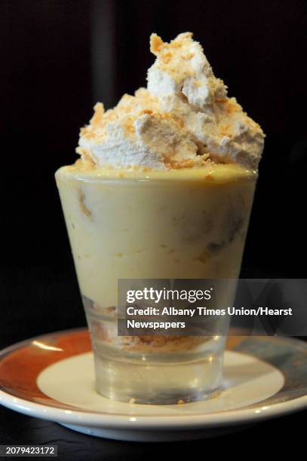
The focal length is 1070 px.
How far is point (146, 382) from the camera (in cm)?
45.9
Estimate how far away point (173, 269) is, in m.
0.449
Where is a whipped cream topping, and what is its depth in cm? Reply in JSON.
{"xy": [173, 118], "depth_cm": 45.3}
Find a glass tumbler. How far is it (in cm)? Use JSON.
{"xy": [153, 251], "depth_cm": 44.7}
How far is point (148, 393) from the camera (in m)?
0.459
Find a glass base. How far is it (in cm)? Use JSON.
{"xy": [152, 362], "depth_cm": 45.7}
